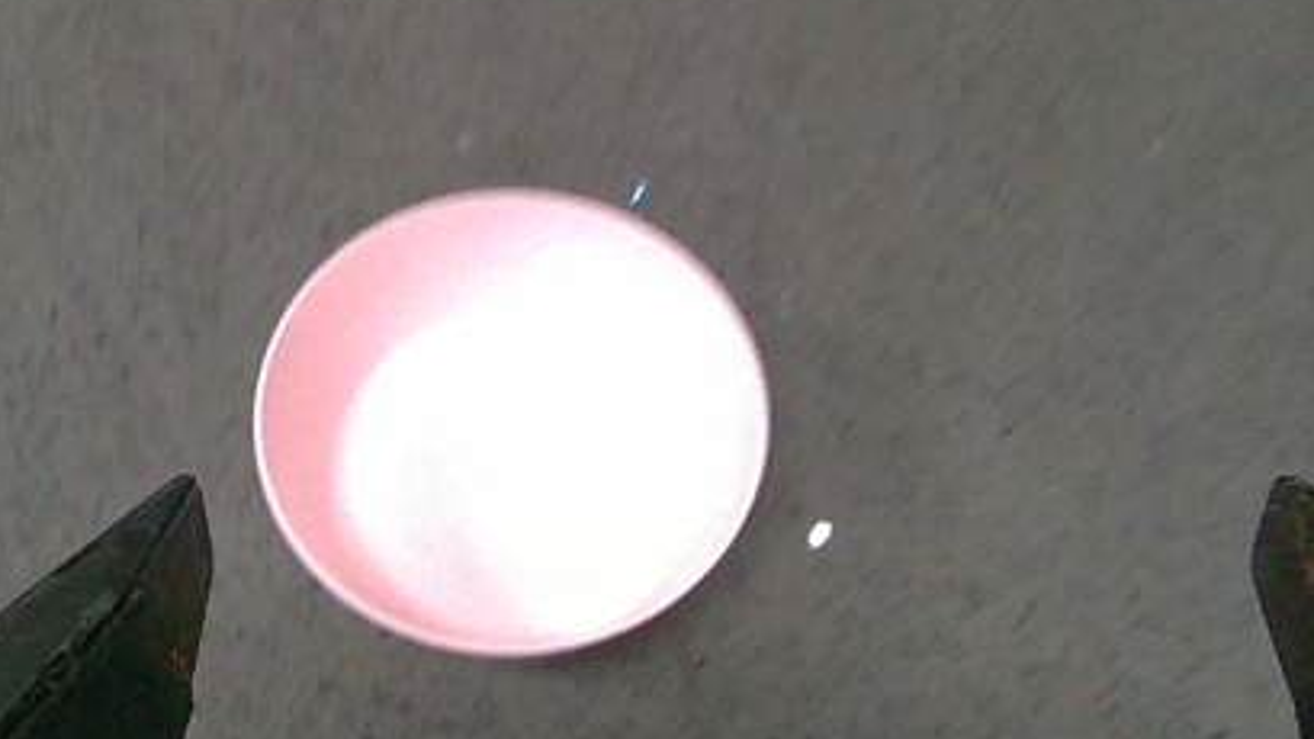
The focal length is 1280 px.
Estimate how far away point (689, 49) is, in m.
0.44
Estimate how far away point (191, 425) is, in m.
0.34
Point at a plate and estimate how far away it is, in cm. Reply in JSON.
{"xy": [512, 419], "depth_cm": 34.9}
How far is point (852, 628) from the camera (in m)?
0.32
